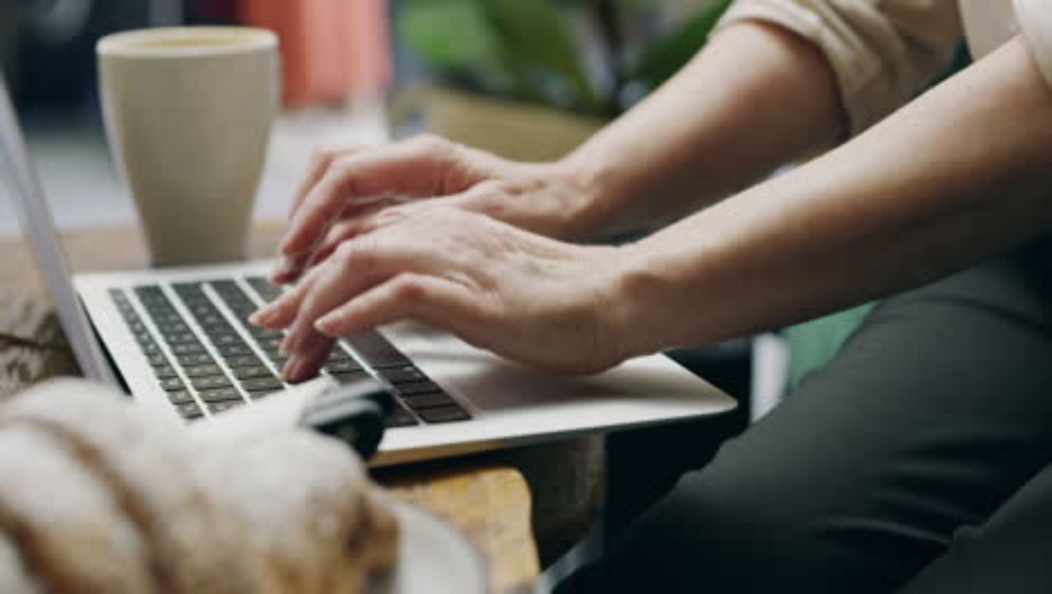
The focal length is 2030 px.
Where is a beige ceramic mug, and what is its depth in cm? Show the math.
Location: (192, 131)
Opposite edges: (185, 28), (198, 262)
Span in pixels = √((198 − 185)² + (262 − 28)²) = 234 px
Real span ≈ 11.4 cm
Distance from the camera = focal length × real span ÷ span in pixels = 2030 × 11.4 ÷ 234 = 98.9 cm
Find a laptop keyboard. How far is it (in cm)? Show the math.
Location: (255, 358)
Opposite edges: (115, 304), (466, 412)
Span in pixels = √((466 − 115)² + (412 − 304)²) = 367 px
Real span ≈ 14.5 cm
Distance from the camera = focal length × real span ÷ span in pixels = 2030 × 14.5 ÷ 367 = 80.2 cm
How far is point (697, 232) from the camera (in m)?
0.784
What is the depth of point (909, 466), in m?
0.832
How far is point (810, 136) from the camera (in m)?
0.981
